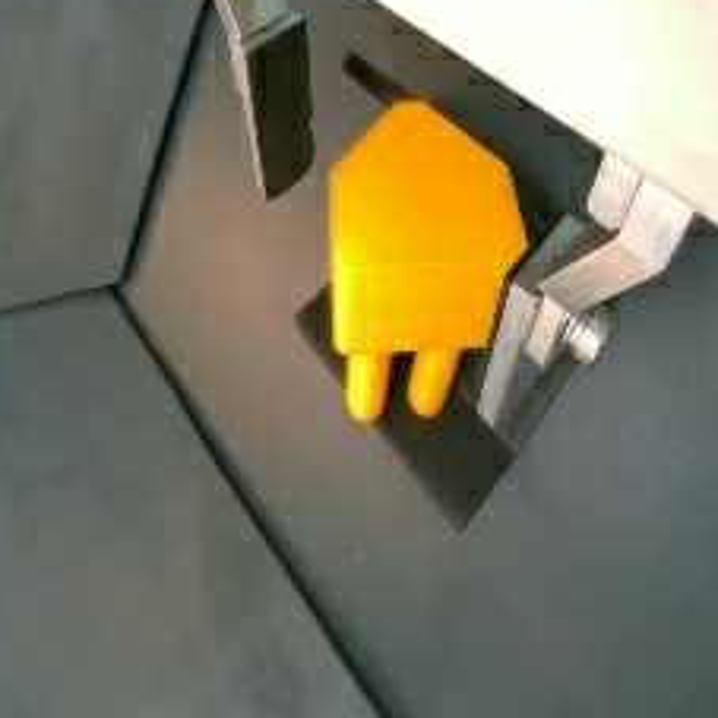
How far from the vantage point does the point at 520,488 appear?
9.73 inches

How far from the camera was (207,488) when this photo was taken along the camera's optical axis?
34.4cm

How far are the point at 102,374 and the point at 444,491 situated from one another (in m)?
0.283

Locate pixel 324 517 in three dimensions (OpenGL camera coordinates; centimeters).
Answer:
(-2.2, -7.6, -31.4)

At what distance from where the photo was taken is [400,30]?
0.262 meters

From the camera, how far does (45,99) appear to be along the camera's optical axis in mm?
339

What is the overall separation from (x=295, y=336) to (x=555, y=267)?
0.223 meters

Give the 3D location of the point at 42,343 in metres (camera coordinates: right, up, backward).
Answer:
(-0.253, 0.009, -0.391)

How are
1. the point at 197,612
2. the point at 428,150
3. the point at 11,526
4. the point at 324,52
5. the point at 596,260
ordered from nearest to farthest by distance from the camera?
the point at 596,260
the point at 428,150
the point at 324,52
the point at 197,612
the point at 11,526

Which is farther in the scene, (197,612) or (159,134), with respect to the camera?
(159,134)

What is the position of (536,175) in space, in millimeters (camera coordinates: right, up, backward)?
(84, 65, -233)

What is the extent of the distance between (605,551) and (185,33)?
0.342 meters

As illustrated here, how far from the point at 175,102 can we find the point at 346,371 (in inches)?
8.45

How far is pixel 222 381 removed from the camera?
351 millimetres

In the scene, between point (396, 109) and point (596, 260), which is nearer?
point (596, 260)

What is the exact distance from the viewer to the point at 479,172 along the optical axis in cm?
17.1

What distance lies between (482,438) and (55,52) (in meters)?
0.332

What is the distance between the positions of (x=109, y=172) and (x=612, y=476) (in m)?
0.359

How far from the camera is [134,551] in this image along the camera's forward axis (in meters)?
0.329

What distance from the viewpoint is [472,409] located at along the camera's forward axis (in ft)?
0.816

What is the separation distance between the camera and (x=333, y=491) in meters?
0.308

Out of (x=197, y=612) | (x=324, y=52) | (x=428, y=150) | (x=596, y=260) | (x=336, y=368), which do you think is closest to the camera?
(x=596, y=260)

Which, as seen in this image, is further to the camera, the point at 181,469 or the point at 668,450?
the point at 181,469
